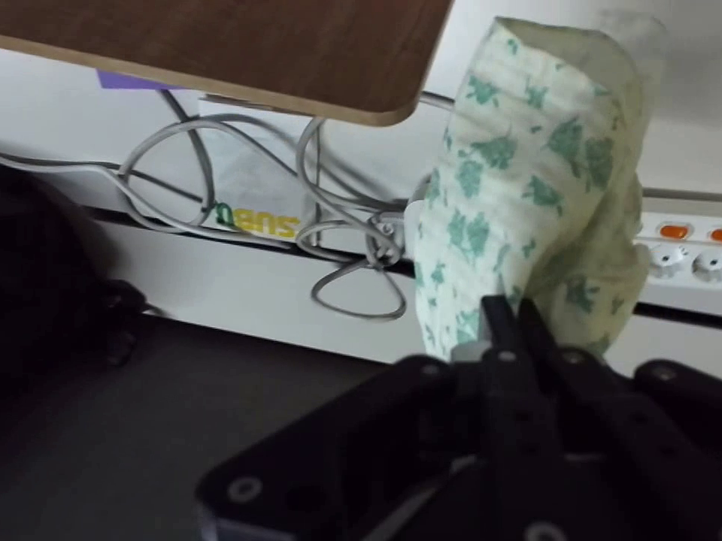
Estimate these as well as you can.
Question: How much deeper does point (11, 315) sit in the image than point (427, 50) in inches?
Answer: Roughly 16.7 inches

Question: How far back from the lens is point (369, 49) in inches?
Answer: Roughly 11.2 inches

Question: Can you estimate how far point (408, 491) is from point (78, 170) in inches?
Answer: Roughly 27.0 inches

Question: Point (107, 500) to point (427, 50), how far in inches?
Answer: Roughly 23.9 inches

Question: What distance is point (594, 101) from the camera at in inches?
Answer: Roughly 6.6 inches

